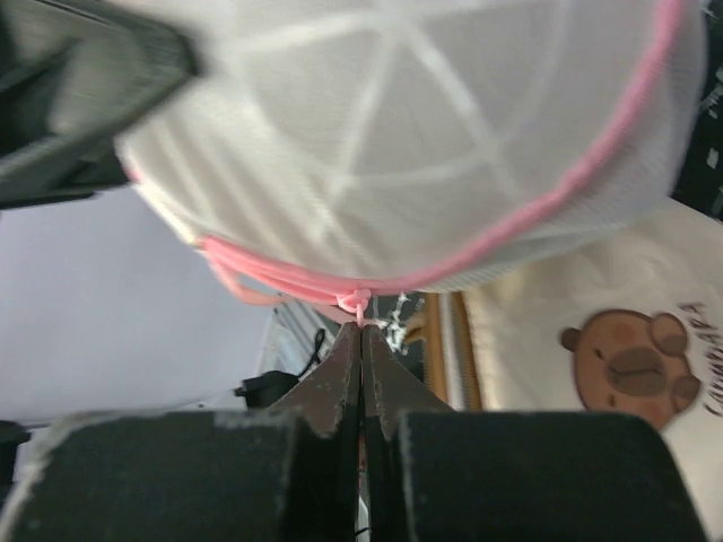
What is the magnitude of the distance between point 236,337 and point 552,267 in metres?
0.669

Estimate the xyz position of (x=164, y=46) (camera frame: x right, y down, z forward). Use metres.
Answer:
(-0.052, -0.059, 0.113)

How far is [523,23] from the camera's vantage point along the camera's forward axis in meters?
0.135

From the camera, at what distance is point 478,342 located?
201mm

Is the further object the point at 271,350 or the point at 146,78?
the point at 271,350

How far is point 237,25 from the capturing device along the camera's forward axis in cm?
11.8

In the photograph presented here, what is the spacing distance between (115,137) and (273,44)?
0.054 meters

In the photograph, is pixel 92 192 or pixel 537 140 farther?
pixel 92 192

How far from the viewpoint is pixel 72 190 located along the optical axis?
0.159m

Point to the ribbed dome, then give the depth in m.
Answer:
[418,136], 0.137 m

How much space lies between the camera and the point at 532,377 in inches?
7.77

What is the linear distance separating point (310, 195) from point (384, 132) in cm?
3.0

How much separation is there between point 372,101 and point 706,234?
195mm

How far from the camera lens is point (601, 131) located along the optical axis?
145 mm

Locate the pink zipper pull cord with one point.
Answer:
(359, 303)

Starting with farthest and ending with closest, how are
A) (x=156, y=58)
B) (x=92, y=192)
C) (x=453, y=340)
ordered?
(x=453, y=340)
(x=92, y=192)
(x=156, y=58)

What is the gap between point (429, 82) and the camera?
0.433 ft

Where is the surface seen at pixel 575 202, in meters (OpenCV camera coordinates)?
(0.073, -0.026, 0.153)

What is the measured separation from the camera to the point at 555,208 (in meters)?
0.150
